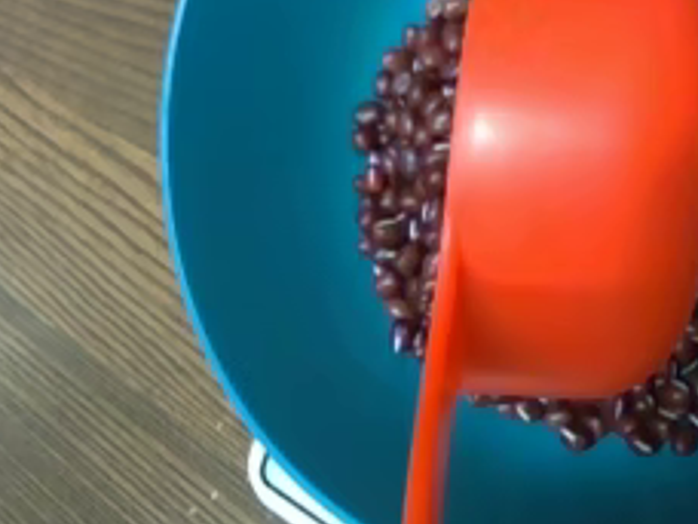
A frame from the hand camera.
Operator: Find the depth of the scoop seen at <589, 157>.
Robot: 11.6 cm
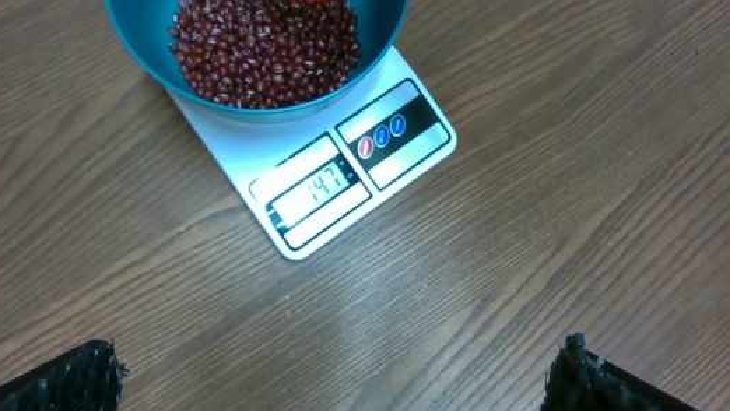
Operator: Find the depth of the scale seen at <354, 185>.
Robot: 31.8 cm
